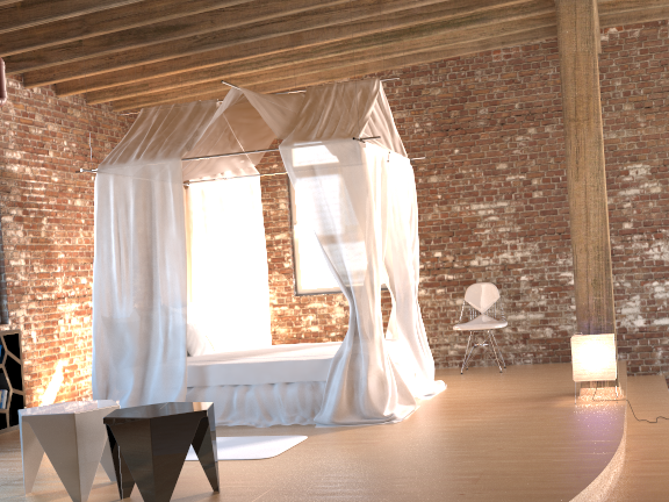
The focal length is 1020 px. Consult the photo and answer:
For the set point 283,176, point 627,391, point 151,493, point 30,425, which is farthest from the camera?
point 283,176

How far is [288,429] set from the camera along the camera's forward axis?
7.52 m

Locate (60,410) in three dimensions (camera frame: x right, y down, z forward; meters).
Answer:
(-1.51, 0.88, 5.60)

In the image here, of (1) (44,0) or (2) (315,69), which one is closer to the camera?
(1) (44,0)

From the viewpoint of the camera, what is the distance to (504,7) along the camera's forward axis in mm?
9626

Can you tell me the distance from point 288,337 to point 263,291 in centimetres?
181

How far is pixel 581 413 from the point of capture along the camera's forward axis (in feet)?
24.0

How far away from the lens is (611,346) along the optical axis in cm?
767

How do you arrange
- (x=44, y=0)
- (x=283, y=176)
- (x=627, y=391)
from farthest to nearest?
1. (x=283, y=176)
2. (x=627, y=391)
3. (x=44, y=0)

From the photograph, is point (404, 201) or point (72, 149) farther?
point (72, 149)

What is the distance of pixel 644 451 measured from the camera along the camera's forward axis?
658 cm

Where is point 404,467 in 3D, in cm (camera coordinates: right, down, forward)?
(40, 123, 578)

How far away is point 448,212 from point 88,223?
3.81 meters

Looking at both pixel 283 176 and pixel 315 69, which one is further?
pixel 283 176

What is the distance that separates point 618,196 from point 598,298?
279 cm

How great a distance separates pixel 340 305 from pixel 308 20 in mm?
3548

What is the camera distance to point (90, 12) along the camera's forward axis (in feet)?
24.9

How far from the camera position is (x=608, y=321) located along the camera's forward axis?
8.02 m

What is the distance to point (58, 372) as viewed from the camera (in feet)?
32.3

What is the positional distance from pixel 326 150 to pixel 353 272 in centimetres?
93

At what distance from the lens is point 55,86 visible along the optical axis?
33.6 ft

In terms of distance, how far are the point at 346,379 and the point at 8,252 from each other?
3.58 m

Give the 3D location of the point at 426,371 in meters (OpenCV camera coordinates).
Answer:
(0.80, 1.04, 8.88)
